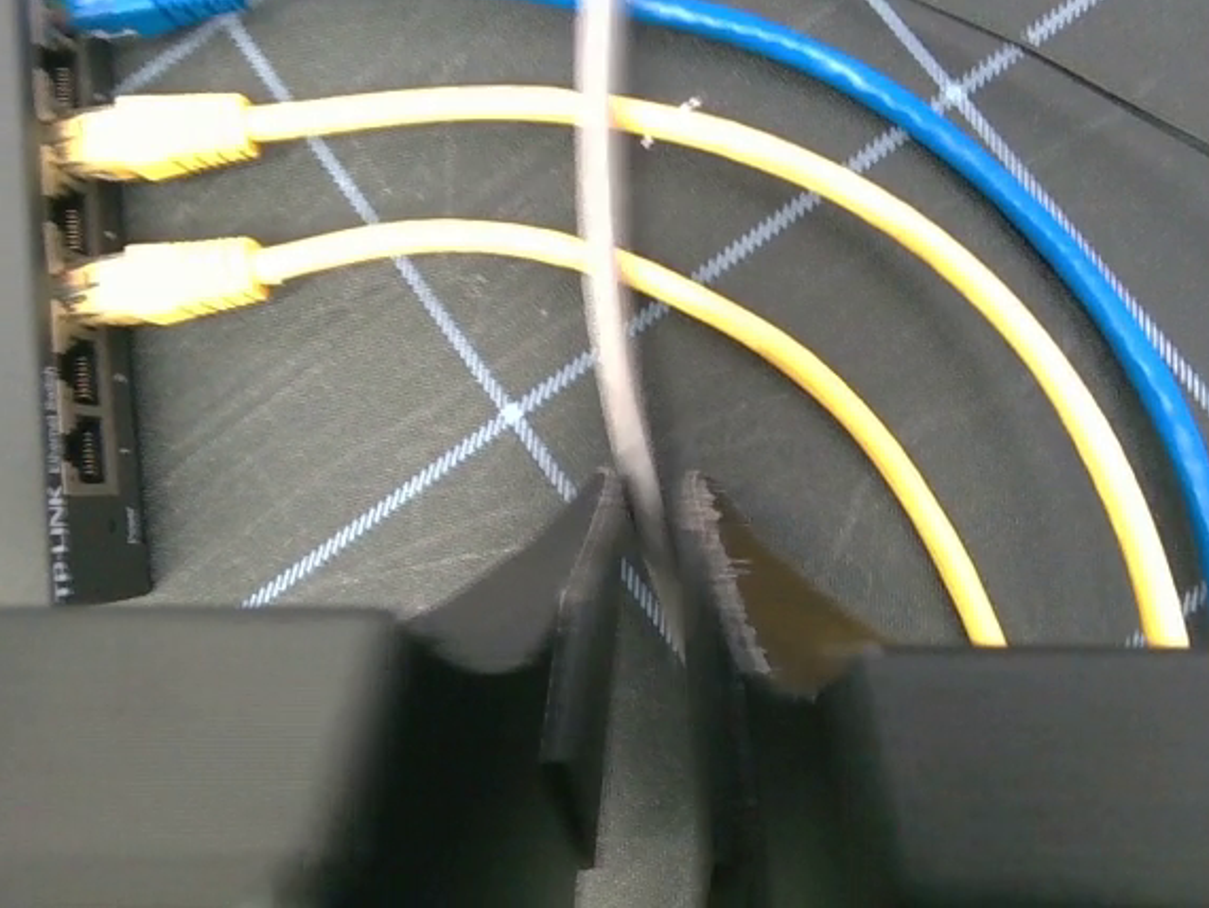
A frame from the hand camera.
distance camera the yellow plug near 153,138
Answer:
It's about 15.3 cm away.
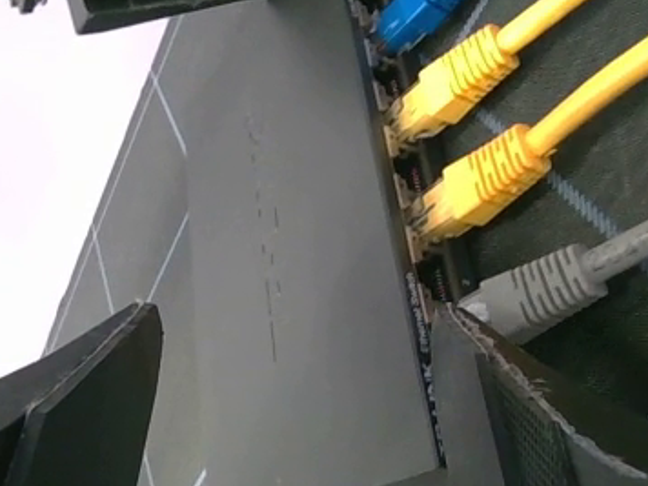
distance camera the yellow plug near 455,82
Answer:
It's about 16.9 cm away.
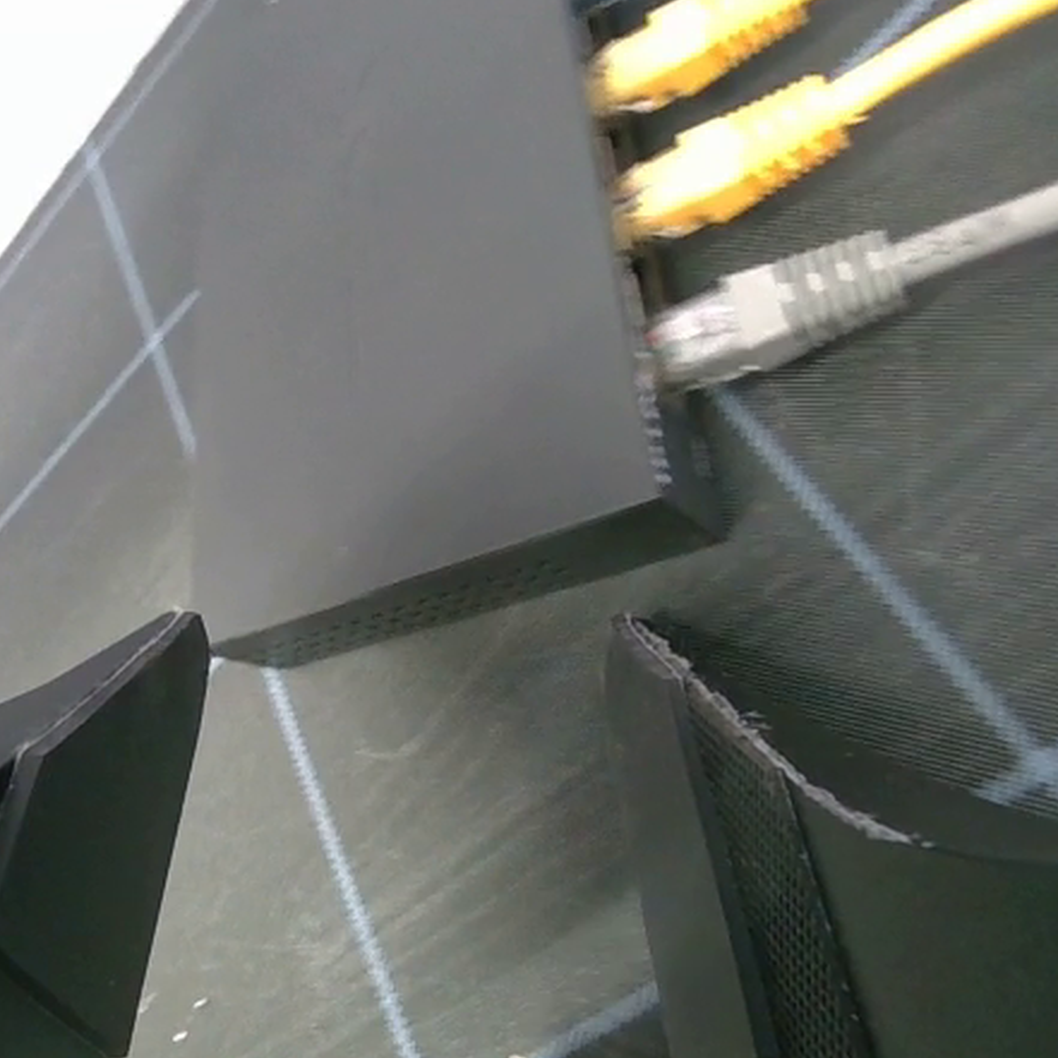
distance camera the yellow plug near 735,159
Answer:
It's about 14.6 cm away.
